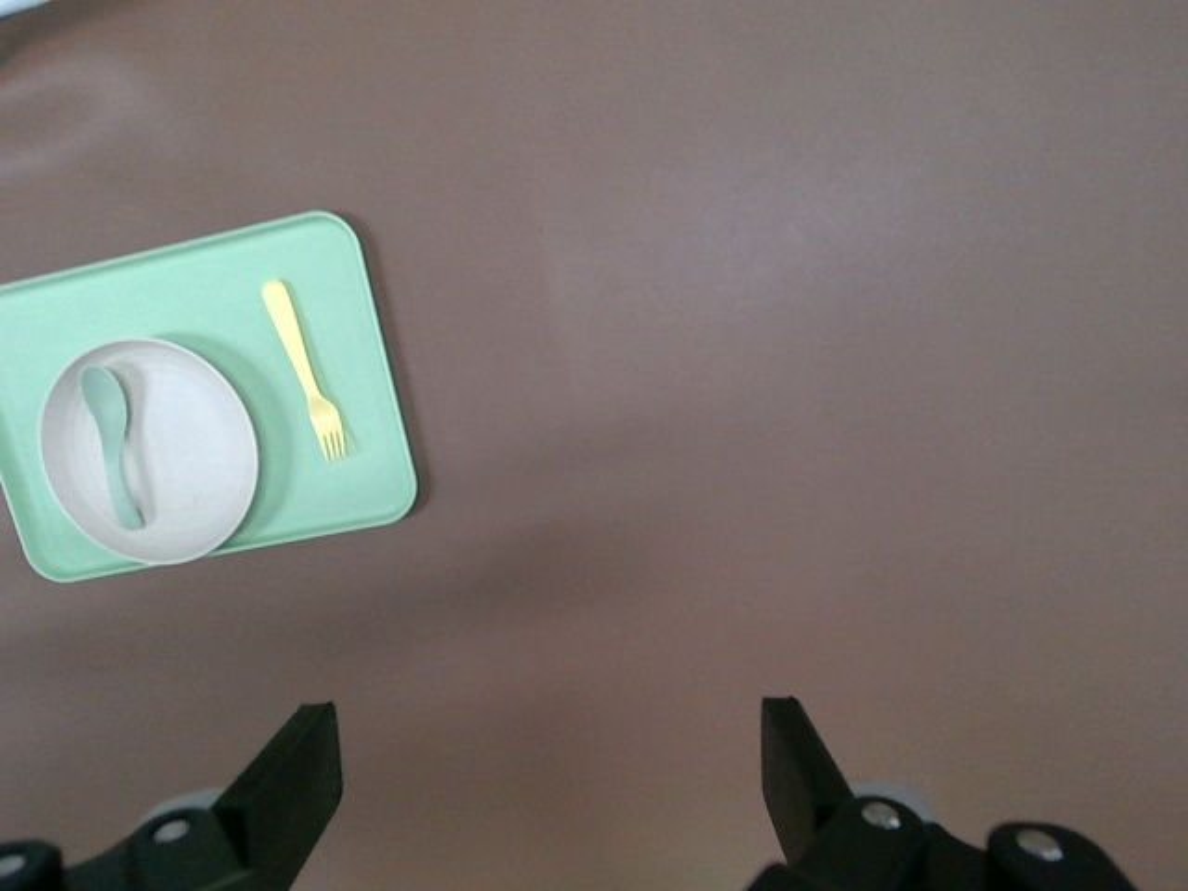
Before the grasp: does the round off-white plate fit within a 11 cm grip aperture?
nope
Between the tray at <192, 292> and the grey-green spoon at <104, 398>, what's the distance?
around 12.2 cm
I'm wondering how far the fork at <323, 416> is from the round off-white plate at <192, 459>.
around 13.0 cm
